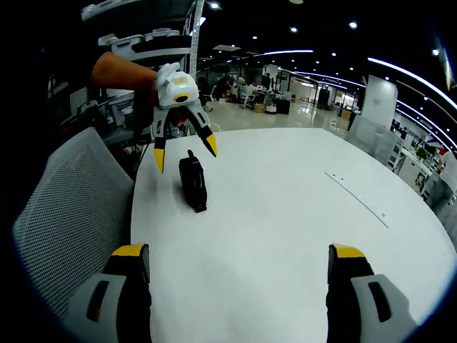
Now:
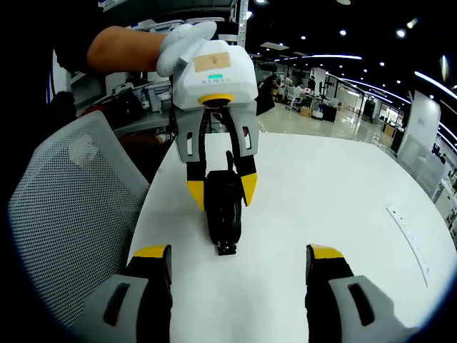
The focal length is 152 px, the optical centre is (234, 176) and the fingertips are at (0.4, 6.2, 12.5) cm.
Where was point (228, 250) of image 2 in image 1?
[202, 207]
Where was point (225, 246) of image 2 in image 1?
[199, 204]
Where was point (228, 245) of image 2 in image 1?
[201, 203]
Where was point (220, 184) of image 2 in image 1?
[187, 165]
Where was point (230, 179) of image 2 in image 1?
[194, 160]
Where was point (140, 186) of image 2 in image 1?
[126, 185]
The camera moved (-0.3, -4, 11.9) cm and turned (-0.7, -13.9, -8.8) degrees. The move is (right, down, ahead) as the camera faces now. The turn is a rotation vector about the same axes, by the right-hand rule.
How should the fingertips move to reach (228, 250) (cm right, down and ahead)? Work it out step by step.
In image 1: (202, 207)
Lens distortion: too large to triangulate
Depth ≈ 18.9 cm
Right of the camera ≈ -0.7 cm
Down from the camera ≈ 10.1 cm
From the fingertips = (right, down, depth) − fingertips = (-0.7, 10.1, 18.9) − (0.4, 6.2, 12.5) = (-1.1, 3.9, 6.4) cm
Would the fingertips close on that exact spot? no
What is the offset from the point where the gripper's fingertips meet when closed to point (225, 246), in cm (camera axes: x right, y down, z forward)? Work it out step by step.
In image 1: (199, 204)
Lens distortion: too large to triangulate
Depth ≈ 19.0 cm
Right of the camera ≈ -1.2 cm
Down from the camera ≈ 9.5 cm
From the fingertips = (right, down, depth) − fingertips = (-1.2, 9.5, 19.0) − (0.4, 6.2, 12.5) = (-1.6, 3.3, 6.5) cm
Would the fingertips close on that exact spot? no
